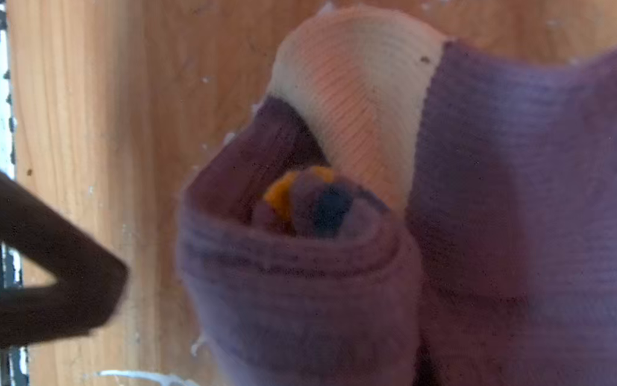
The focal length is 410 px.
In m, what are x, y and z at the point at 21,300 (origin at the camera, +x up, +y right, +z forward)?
(-0.021, -0.060, 0.092)

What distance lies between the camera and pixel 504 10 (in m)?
0.087

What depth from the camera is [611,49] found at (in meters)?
0.079

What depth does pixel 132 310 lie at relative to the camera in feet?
0.476

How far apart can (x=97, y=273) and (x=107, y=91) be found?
67mm

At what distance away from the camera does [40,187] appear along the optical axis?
157 millimetres

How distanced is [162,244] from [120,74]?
5.3cm

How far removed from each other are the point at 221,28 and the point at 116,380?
0.119 m

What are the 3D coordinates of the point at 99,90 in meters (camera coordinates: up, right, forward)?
(0.032, -0.069, 0.140)

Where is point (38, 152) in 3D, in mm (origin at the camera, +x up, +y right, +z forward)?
(14, -97, 155)

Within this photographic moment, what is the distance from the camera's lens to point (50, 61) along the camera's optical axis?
14.8 cm

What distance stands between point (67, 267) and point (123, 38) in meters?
0.073

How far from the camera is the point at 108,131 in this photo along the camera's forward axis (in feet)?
0.460

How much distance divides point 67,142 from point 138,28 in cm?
4.8

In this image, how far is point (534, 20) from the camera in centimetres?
8.5

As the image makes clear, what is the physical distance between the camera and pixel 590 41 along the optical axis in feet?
0.266

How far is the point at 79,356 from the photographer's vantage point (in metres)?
0.159
